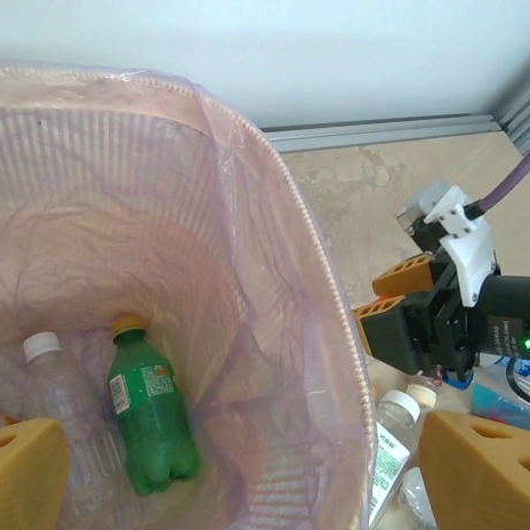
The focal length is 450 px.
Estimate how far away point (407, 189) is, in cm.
69.3
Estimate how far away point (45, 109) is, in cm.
23.0
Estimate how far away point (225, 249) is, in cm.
29.5
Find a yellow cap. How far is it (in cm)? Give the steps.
Location: (129, 324)
Edge pixels: (112, 327), (144, 319)
Size in the image = √((144 - 112)² + (327 - 319)²) = 33 px
Actual size ≈ 3.2 cm
Distance from the camera = focal length × actual size / size in the image = 450 × 3.2 / 33 = 43.6 cm
